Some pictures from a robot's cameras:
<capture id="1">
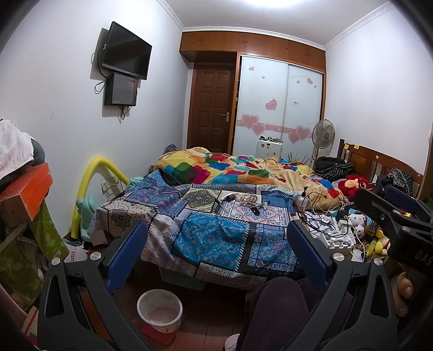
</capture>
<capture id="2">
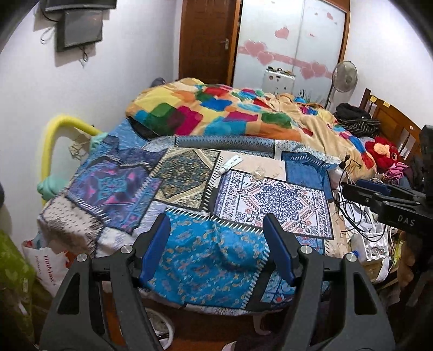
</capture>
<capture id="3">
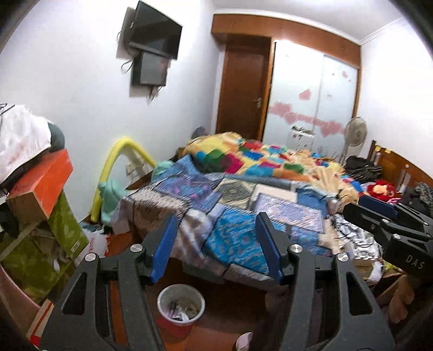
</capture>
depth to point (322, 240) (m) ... 0.5
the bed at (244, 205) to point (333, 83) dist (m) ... 2.5
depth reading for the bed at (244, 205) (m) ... 0.7
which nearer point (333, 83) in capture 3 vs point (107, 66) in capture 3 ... point (107, 66) in capture 3
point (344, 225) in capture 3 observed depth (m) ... 0.7
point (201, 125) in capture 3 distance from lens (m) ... 2.7
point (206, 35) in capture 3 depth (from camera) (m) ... 1.9
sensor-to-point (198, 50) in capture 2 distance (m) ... 2.1
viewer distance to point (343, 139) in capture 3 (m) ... 2.0
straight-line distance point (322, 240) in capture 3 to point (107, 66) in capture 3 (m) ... 1.5
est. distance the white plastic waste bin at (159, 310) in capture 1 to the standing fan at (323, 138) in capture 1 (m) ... 2.4
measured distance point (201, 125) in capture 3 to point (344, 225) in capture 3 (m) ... 2.5
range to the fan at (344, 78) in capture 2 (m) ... 1.2
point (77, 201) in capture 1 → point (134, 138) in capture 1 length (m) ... 1.0
